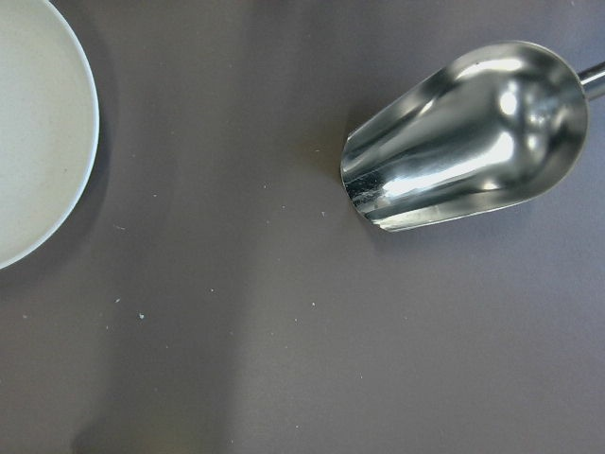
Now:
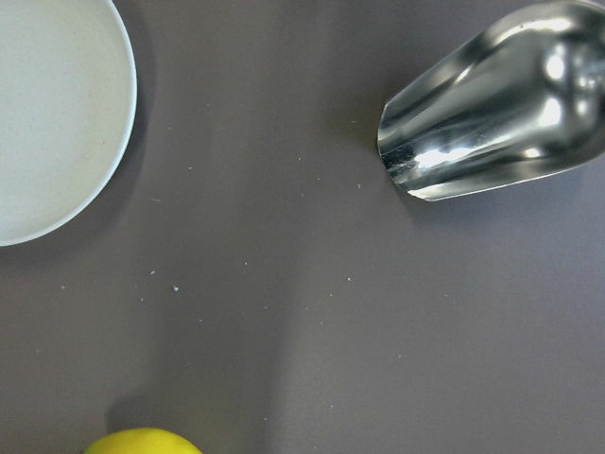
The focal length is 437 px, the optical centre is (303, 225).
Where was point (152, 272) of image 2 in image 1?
[117, 300]
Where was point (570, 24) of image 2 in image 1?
[521, 63]
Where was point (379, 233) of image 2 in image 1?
[342, 259]
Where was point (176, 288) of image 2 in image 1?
[141, 316]
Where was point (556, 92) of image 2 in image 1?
[509, 127]
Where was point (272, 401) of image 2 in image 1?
[239, 424]
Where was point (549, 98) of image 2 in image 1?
[503, 132]
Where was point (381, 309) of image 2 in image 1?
[344, 333]
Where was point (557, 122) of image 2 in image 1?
[510, 156]
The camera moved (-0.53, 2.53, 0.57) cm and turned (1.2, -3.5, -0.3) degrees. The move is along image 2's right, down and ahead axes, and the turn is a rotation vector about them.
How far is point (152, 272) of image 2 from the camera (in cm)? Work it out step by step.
In image 1: (117, 300)
Lens distortion: small
Without the rotation = (117, 300) rotated by (-1.2, 3.5, 0.3) degrees = (147, 307)
Parallax in y = 307 - 272 = 35 px
Pixels from centre = 307 - 225 = 82 px
Depth = (focal length * move down - pixels from centre * move ahead) / parallax = (437 * 2.53 - 82 * 0.57) / 35 = (1105.61 - 46.74) / 35 = 1058.87 / 35 = 30.3 cm
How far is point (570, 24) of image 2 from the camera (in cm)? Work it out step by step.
In image 1: (521, 63)
Lens distortion: small
Without the rotation = (521, 63) rotated by (-1.2, 3.5, 0.3) degrees = (554, 69)
Parallax in y = 69 - 24 = 45 px
Pixels from centre = 69 - 225 = -156 px
Depth = (focal length * move down - pixels from centre * move ahead) / parallax = (437 * 2.53 - (-156) * 0.57) / 45 = (1105.61 - (-88.92)) / 45 = 1194.53 / 45 = 26.5 cm
